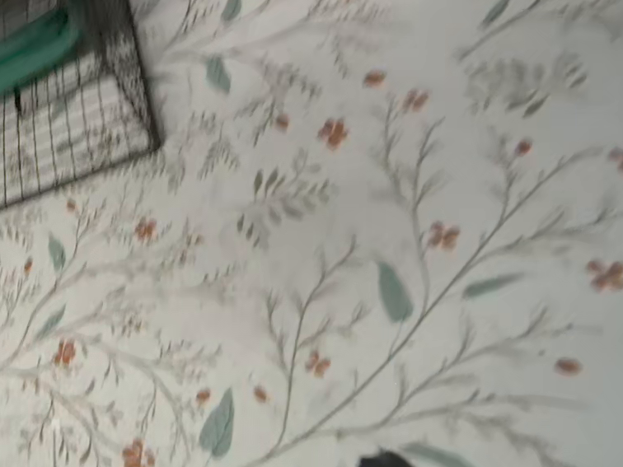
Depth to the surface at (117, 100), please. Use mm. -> 412 mm
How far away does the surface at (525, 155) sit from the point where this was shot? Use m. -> 0.349 m
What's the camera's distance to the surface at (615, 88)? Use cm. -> 35.4 cm
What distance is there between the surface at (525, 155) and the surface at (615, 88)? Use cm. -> 5.3 cm
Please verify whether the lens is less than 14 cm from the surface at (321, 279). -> no
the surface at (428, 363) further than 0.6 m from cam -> no
